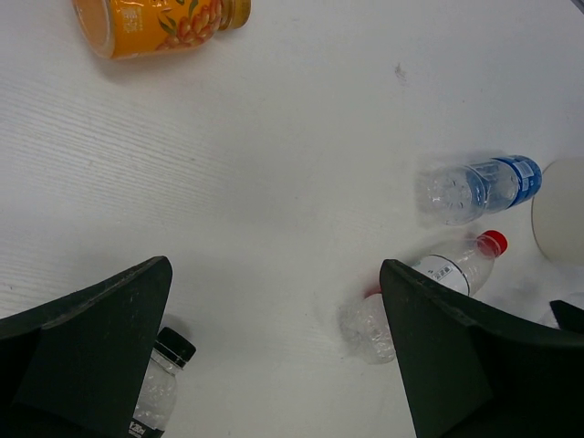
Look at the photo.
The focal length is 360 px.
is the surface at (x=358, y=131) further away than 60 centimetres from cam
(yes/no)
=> No
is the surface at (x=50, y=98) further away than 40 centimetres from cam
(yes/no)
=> No
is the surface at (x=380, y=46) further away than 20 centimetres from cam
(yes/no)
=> Yes
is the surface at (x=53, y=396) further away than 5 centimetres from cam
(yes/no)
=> Yes
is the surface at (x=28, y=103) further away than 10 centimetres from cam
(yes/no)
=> Yes
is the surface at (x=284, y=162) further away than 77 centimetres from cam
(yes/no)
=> No
